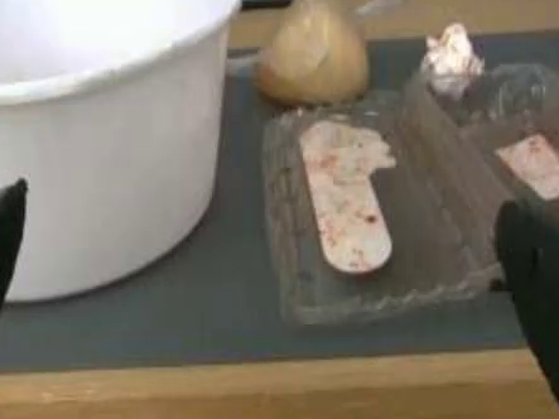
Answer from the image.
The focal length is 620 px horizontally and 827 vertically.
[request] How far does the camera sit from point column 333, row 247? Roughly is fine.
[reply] 0.33 meters
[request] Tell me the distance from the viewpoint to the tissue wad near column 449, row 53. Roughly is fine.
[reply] 0.50 meters
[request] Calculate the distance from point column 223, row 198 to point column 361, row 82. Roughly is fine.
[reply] 0.17 meters
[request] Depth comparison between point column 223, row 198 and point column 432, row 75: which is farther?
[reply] point column 432, row 75
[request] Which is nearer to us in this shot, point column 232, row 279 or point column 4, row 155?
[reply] point column 4, row 155
